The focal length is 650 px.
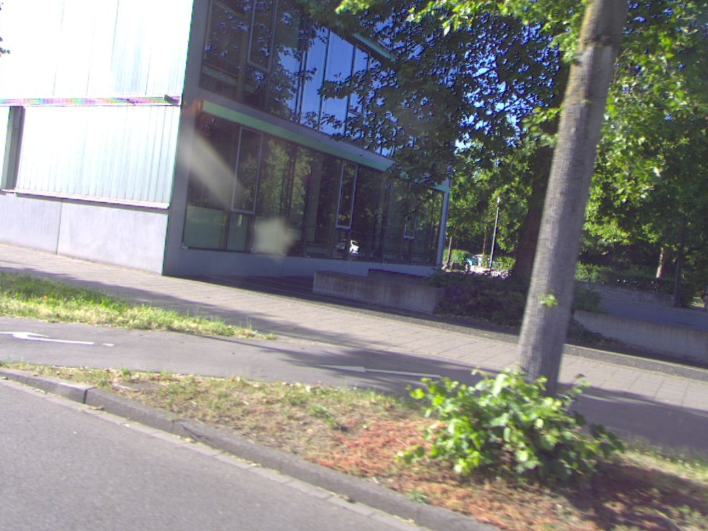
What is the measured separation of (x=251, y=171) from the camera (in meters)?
18.6

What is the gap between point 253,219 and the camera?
16.7m

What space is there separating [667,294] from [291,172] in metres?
21.9

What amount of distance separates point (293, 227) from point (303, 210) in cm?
66

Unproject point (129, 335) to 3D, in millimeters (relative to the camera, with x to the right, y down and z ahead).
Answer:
(-2817, 833, 8074)

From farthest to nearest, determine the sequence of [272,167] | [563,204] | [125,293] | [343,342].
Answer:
[272,167] > [125,293] > [343,342] > [563,204]

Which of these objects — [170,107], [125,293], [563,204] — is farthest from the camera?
[170,107]

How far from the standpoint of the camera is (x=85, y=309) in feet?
30.4

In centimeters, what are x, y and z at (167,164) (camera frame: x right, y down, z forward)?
(-420, -220, 1447)

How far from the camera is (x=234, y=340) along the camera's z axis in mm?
8379

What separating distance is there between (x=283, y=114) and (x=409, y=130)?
5025mm

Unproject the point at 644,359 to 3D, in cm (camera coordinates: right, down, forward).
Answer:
(478, 149, 1069)

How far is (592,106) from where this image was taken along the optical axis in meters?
4.47

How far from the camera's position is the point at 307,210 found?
19.1 meters

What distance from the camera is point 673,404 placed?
297 inches

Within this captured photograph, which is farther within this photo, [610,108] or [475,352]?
[475,352]

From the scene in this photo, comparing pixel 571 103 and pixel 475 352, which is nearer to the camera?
pixel 571 103

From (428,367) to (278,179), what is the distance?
11.2 metres

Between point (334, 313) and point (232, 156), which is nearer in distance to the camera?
point (334, 313)

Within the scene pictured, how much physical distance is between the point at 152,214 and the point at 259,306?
4504mm

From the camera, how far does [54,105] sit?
16.5 metres

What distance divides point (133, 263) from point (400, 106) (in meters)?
6.93

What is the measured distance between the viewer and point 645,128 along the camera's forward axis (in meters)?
9.74
